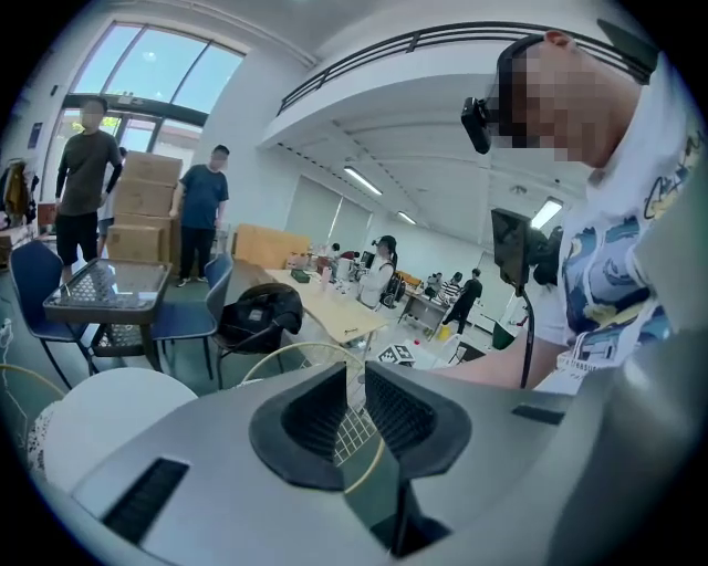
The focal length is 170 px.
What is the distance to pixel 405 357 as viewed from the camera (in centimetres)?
43.7

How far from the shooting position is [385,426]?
80 millimetres

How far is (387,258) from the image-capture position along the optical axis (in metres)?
1.96

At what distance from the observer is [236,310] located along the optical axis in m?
1.02

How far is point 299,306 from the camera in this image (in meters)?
1.08

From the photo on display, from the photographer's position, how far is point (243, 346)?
0.85 m

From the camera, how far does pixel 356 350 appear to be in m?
2.20
